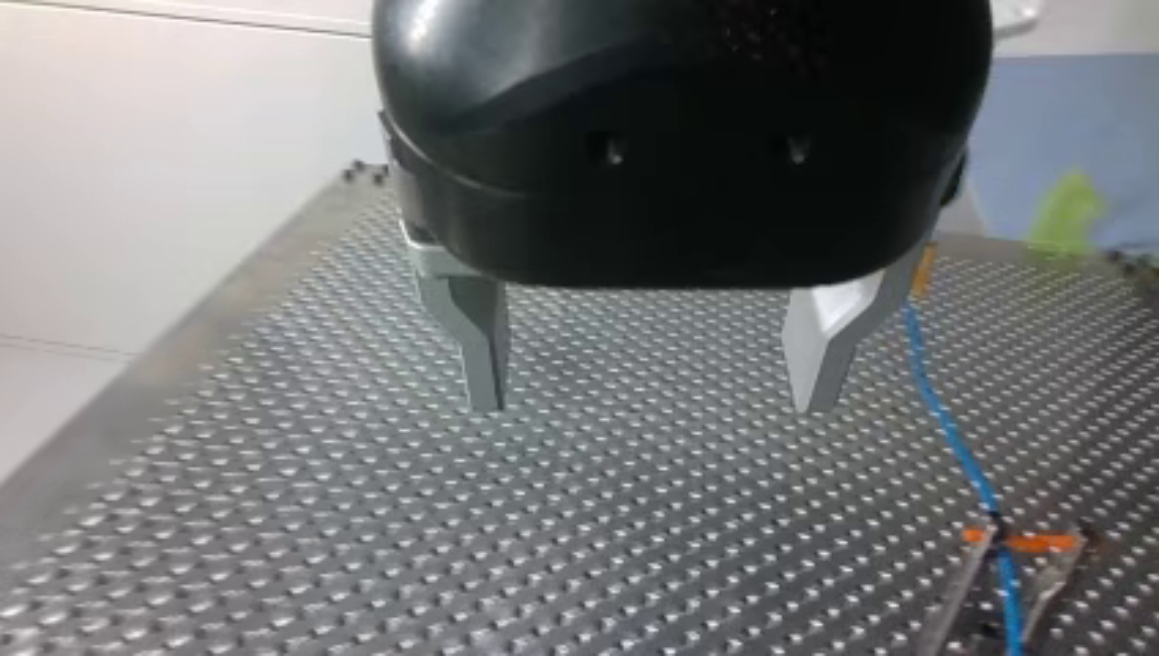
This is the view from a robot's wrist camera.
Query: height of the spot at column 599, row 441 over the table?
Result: Around 0 millimeters
